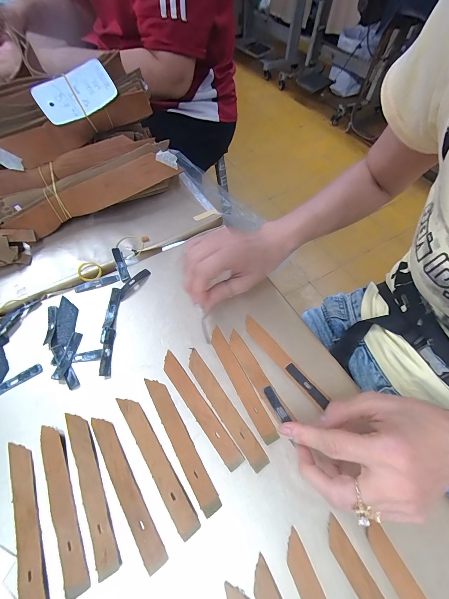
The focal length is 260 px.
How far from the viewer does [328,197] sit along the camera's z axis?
33.3cm

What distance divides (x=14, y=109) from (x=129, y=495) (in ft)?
1.594

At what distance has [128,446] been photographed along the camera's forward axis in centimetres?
23.3

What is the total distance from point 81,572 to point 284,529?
15.5cm

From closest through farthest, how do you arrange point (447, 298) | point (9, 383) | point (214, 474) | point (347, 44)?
point (447, 298), point (214, 474), point (9, 383), point (347, 44)

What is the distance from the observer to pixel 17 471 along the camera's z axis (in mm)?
222

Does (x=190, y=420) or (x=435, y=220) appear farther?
(x=190, y=420)

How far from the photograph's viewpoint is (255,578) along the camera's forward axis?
0.630 feet

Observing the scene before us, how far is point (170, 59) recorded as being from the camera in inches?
21.51

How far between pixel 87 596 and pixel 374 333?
37.1 centimetres

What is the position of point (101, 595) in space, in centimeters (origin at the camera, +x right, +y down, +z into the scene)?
(-8.7, 21.1, 18.4)

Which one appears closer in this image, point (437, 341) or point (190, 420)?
point (190, 420)

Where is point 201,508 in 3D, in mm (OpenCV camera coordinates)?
(-18, 169, 208)

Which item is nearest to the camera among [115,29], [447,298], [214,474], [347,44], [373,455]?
[373,455]

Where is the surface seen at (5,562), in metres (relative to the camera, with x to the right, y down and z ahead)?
(-0.163, 0.196, 0.193)

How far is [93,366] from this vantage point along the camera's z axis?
274 mm

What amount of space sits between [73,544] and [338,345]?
1.104ft

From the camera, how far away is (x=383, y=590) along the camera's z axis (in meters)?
0.189

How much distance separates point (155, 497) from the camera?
0.700 feet

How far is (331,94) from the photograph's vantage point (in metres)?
1.985

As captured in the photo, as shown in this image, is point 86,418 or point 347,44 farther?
point 347,44

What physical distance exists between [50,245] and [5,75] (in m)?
0.438

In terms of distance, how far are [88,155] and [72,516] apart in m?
0.416
